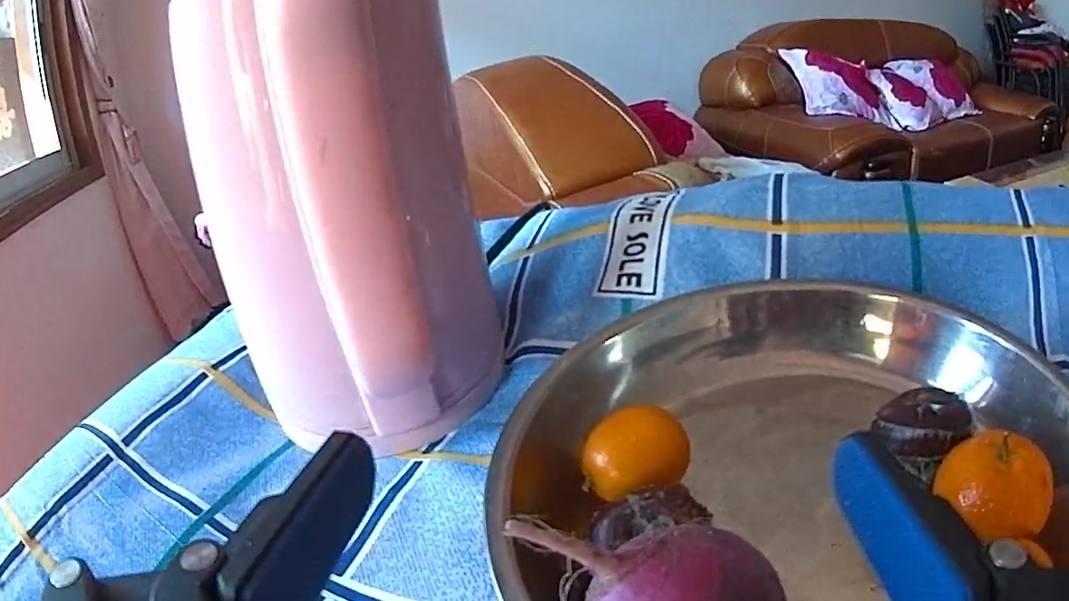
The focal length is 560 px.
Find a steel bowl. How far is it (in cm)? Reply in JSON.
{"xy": [771, 373], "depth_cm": 25.3}
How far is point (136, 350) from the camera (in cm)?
144.1
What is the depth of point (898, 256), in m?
0.265
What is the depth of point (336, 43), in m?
0.119
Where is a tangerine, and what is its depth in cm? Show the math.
Pixel: (640, 446)
Edges: (581, 465), (687, 434)
Size in the image = √((687 - 581)² + (465 - 434)²) = 110 px
Actual size ≈ 4.0 cm
Distance from the camera = focal length · actual size / size in the image = 560 · 4.0 / 110 = 20.4 cm
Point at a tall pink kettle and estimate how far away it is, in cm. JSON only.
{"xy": [312, 78], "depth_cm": 12.0}
